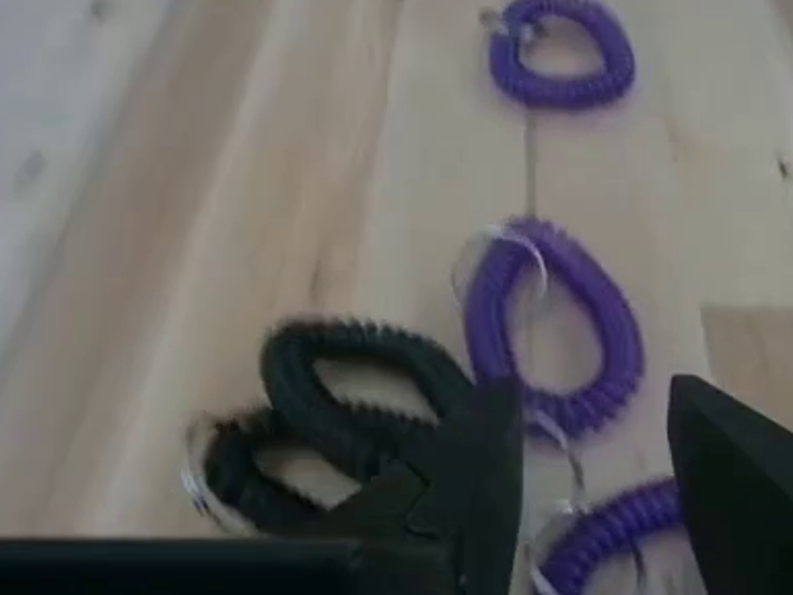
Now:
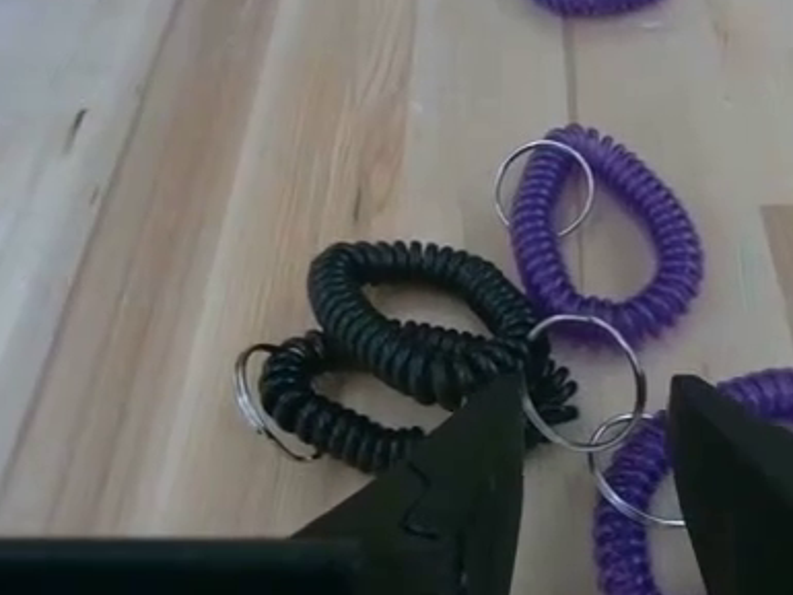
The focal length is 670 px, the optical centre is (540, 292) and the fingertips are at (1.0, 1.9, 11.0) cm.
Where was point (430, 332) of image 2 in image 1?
[380, 413]
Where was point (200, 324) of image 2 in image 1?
[144, 393]
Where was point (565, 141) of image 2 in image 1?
[521, 232]
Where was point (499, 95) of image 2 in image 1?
[461, 181]
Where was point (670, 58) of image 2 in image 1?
[625, 156]
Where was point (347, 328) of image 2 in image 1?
[296, 402]
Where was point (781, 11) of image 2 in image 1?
[729, 120]
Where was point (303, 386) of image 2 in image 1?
[248, 462]
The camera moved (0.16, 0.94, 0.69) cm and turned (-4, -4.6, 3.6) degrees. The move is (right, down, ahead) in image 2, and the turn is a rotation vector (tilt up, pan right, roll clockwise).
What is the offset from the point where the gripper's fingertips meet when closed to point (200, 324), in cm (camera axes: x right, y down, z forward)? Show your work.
Match in image 1: (144, 393)
Lens distortion: small
Without the rotation = (144, 393) rotated by (4, 4.6, -3.6) degrees = (222, 364)
Shift in y = 364 - 324 = 40 px
Pixels from centre = 364 - 292 = 72 px
Depth = (focal length * move down - pixels from centre * move ahead) / shift = (670 * 0.94 - 72 * 0.69) / 40 = (629.8 - 49.68) / 40 = 580.12 / 40 = 14.5 cm
Right of the camera = (x - centre x) * depth / focal length = (200 - 540) * 14.5 / 670 = -7.4 cm
Down from the camera = (y - centre y) * depth / focal length = (324 - 292) * 14.5 / 670 = 0.7 cm
Offset = (right, down, depth) - fingertips = (-7.4, 0.7, 14.5) - (1.0, 1.9, 11.0) = (-8.4, -1.2, 3.5) cm
If I closed now, would that point be between the fingertips? no
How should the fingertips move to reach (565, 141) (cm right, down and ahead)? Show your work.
Match in image 1: (521, 232)
Lens distortion: small
Without the rotation = (521, 232) rotated by (4, 4.6, -3.6) degrees = (570, 184)
Shift in y = 184 - 141 = 43 px
Pixels from centre = 184 - 292 = -108 px
Depth = (focal length * move down - pixels from centre * move ahead) / shift = (670 * 0.94 - (-108) * 0.69) / 43 = (629.8 - (-74.52)) / 43 = 704.32 / 43 = 16.4 cm
Right of the camera = (x - centre x) * depth / focal length = (565 - 540) * 16.4 / 670 = 0.6 cm
Down from the camera = (y - centre y) * depth / focal length = (141 - 292) * 16.4 / 670 = -3.7 cm
Offset = (right, down, depth) - fingertips = (0.6, -3.7, 16.4) - (1.0, 1.9, 11.0) = (-0.4, -5.6, 5.4) cm
If I closed now, would that point be between the fingertips? no
